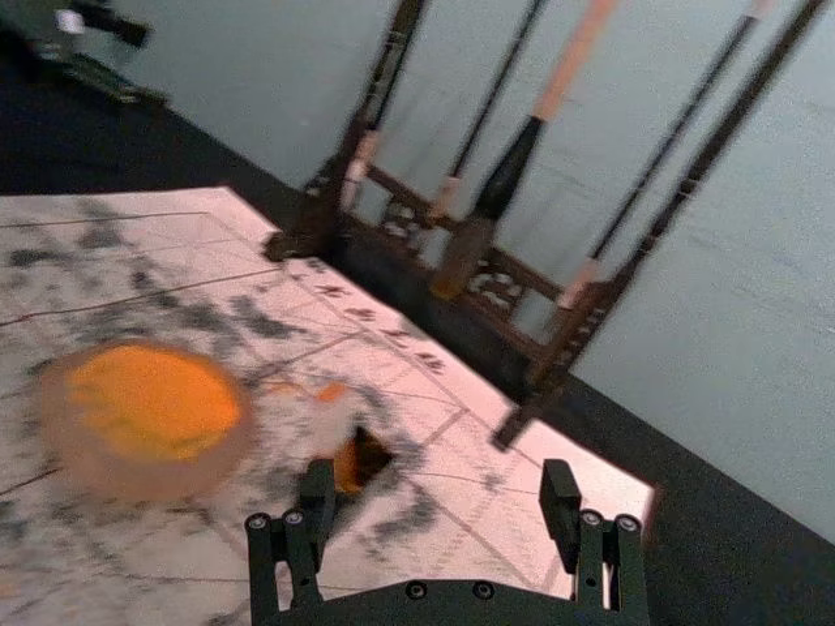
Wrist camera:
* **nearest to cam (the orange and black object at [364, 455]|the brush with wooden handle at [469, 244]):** orange and black object
